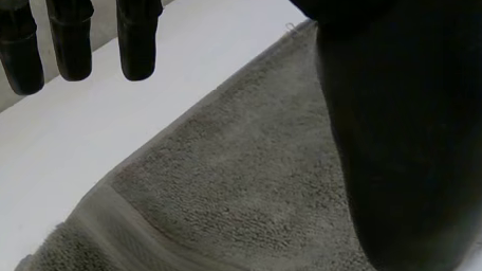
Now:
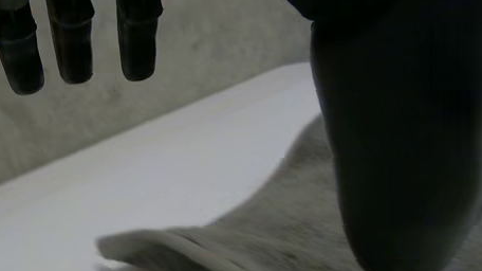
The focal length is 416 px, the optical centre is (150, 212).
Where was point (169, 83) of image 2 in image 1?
out of view
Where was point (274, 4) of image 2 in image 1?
out of view
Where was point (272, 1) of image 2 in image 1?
out of view
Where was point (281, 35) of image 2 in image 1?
out of view
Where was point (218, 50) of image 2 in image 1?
out of view
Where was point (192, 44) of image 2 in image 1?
out of view
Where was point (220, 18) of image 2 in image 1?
out of view
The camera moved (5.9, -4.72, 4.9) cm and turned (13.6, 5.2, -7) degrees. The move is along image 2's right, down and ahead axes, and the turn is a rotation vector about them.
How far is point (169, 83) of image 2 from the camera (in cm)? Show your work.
In image 1: out of view, so can't triangulate
Estimated depth ≈ 80.1 cm
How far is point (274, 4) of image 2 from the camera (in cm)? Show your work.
In image 1: out of view, so can't triangulate
Estimated depth ≈ 89.6 cm
